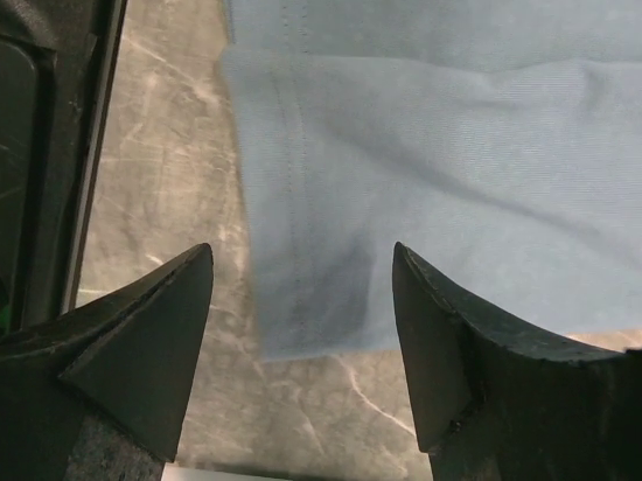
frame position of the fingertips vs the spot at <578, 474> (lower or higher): Higher.
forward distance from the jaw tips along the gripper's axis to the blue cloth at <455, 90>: 0.048 m.
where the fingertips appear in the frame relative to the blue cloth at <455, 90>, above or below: Below.
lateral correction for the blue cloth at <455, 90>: Right.
